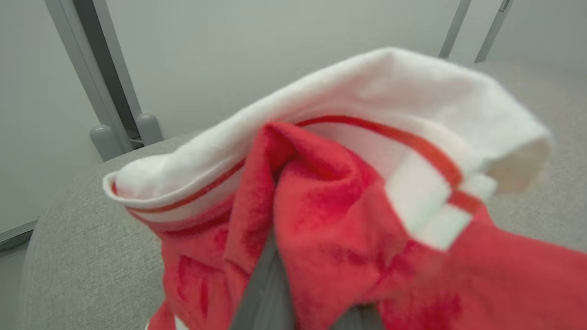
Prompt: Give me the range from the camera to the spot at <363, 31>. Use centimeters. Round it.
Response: 77 cm

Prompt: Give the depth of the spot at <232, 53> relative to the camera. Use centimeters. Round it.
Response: 60 cm

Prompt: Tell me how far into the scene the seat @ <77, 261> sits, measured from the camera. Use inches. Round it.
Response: 8 in

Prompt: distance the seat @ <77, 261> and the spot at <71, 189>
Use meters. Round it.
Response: 0.10 m

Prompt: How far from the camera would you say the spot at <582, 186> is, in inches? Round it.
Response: 10 in

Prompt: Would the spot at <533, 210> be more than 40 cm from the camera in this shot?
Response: nope

